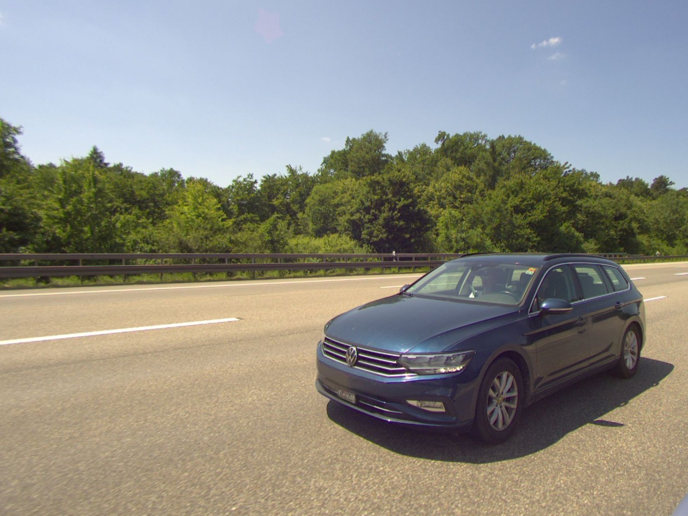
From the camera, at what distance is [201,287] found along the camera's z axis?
15.6 meters

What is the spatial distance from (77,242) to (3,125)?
7.06 meters

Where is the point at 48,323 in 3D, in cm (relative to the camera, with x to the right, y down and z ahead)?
(-551, 116, 863)

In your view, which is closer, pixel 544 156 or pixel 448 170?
pixel 448 170

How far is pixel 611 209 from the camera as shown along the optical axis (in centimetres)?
5992

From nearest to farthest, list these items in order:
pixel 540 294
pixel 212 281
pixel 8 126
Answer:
1. pixel 540 294
2. pixel 212 281
3. pixel 8 126

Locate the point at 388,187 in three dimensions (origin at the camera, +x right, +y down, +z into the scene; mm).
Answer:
(3394, -5090, 33391)

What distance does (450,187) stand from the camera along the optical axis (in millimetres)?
60077

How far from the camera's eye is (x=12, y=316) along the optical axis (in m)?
9.30

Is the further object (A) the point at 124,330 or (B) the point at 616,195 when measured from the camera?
(B) the point at 616,195

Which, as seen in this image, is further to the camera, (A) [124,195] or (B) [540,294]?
(A) [124,195]

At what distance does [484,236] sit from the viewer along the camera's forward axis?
39812 mm

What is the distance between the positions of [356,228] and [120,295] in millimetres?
22244

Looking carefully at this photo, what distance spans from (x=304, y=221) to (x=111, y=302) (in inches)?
2590

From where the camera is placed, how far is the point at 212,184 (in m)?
79.7

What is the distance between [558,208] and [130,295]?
46.9 m

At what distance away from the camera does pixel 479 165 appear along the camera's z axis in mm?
64700

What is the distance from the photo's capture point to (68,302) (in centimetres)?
1156

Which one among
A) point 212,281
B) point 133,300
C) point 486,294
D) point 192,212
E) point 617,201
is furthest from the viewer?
point 617,201

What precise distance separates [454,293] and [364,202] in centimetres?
2875

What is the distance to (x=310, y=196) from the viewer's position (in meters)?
77.6

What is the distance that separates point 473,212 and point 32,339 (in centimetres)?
4046

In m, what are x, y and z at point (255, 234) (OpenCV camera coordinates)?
(-5.03, -1.30, 25.69)
